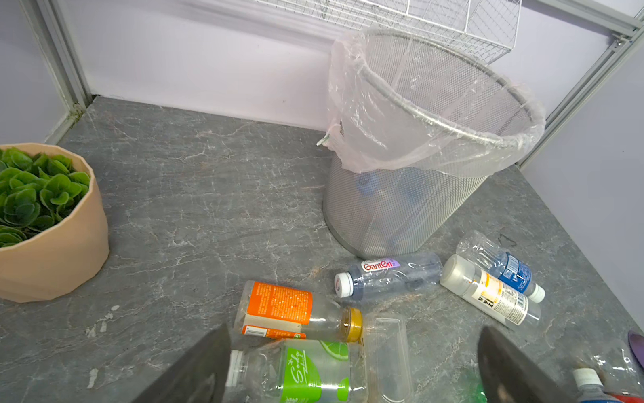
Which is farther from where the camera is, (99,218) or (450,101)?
(450,101)

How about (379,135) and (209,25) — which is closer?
(379,135)

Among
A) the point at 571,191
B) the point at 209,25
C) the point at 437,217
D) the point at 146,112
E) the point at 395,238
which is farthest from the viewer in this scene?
the point at 571,191

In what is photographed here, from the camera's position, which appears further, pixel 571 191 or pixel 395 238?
pixel 571 191

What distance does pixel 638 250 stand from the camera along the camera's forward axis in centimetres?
58.7

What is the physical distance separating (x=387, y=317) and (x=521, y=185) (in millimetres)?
628

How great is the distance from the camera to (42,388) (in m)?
0.310

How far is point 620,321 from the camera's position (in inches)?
20.49

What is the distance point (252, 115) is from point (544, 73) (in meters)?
0.761

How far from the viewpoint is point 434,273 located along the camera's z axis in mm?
437

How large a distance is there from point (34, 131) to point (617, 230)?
1.249m

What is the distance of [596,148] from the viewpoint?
671 mm

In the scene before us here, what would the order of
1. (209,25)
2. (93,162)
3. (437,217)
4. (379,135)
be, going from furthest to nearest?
(209,25), (93,162), (437,217), (379,135)

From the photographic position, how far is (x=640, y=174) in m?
0.585

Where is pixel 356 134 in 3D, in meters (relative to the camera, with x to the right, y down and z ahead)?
(0.042, -0.074, 0.315)

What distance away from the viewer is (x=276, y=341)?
326 millimetres

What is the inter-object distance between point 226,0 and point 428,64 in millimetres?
384

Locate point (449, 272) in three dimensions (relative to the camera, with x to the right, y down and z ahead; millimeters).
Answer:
(218, 112, 449)

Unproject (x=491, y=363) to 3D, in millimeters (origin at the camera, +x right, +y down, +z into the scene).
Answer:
(53, 47, 82)

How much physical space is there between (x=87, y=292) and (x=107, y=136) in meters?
0.285

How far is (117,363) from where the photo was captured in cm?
33.2

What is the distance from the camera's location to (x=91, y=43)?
54.4 cm

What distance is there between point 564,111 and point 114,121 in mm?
1121
